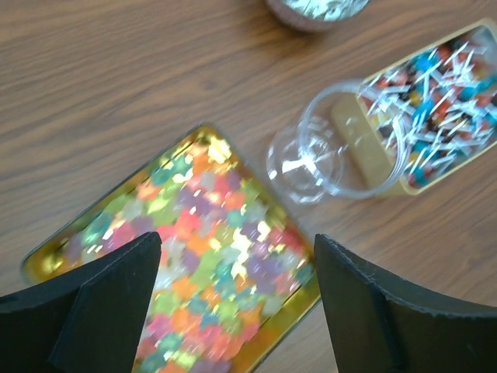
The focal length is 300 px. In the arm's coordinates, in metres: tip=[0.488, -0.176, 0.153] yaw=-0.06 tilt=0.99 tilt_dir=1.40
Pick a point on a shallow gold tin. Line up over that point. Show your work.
Shallow gold tin: at (39, 267)
Spot straight below the gripper: (218, 235)
Error right in the picture ~ -0.130 m
Error up in the picture ~ -0.023 m
Picture right, in the arm's axes = (cos(yaw), sin(yaw)) = (cos(-0.06), sin(-0.06)) = (0.998, -0.060)
Picture up, in the arm's axes = (-sin(yaw), cos(yaw)) = (0.060, 0.998)
Move = error right * picture right + error up * picture up = -0.130 * (0.998, -0.060) + (-0.023) * (0.060, 0.998) = (-0.131, -0.015) m
New position = tip + move = (0.488, -0.176) + (-0.131, -0.015) = (0.357, -0.191) m
Distance to move = sqrt((-0.131)**2 + (-0.015)**2) = 0.132 m
Lined up before moving (within 0.02 m)? 0.132 >= 0.02, so no
